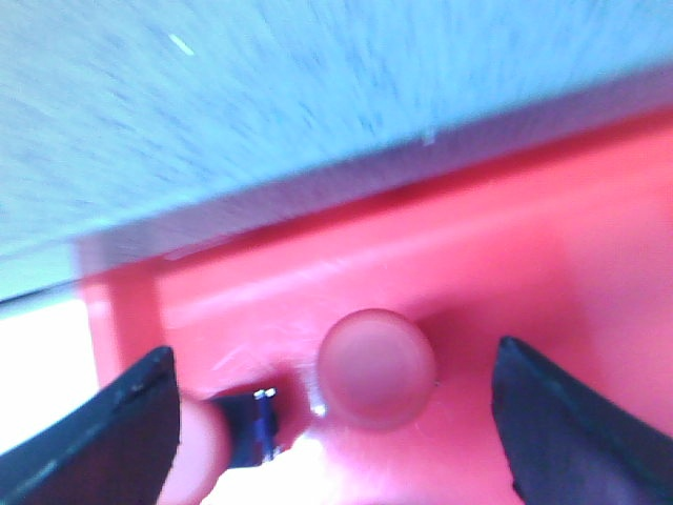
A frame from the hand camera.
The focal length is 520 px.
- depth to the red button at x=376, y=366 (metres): 0.164
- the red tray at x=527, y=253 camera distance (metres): 0.239
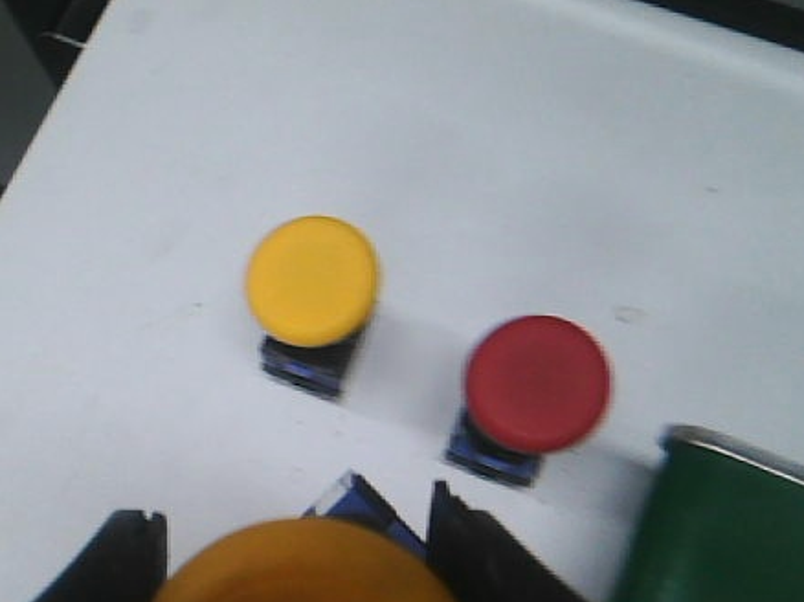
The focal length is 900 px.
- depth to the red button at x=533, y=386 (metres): 0.236
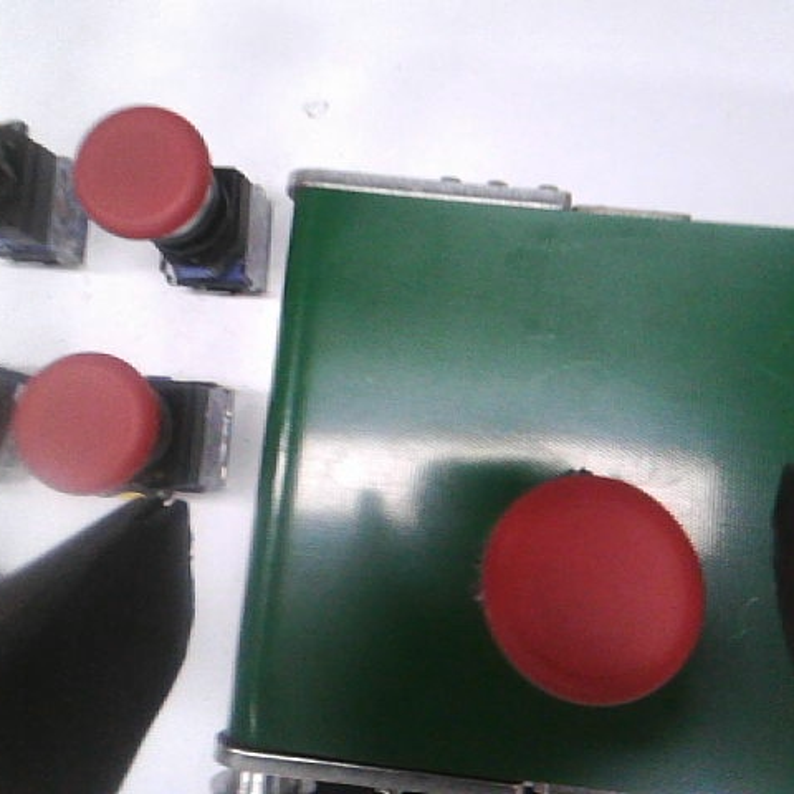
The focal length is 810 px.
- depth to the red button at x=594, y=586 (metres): 0.130
